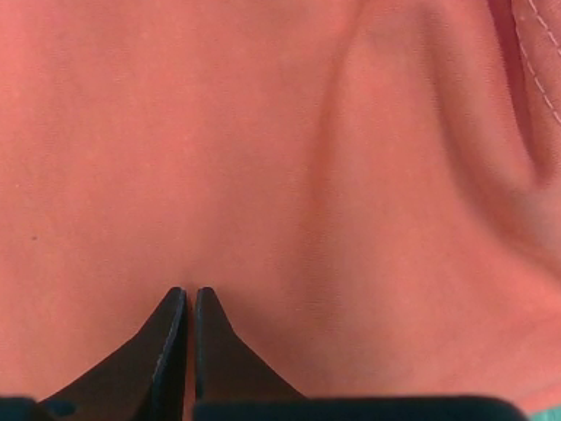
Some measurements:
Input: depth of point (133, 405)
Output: about 7.4 cm
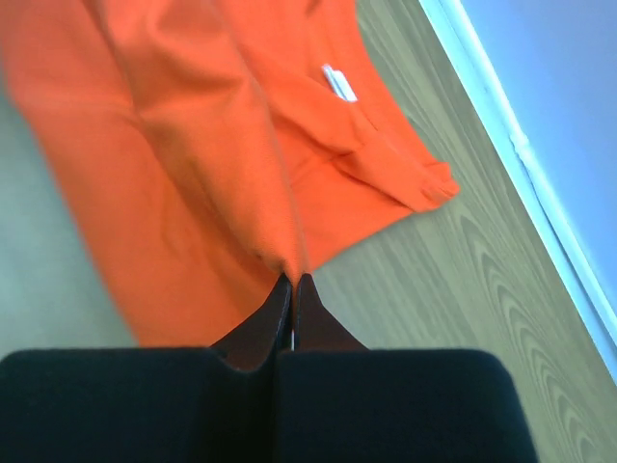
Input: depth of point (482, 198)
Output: about 32.0 cm
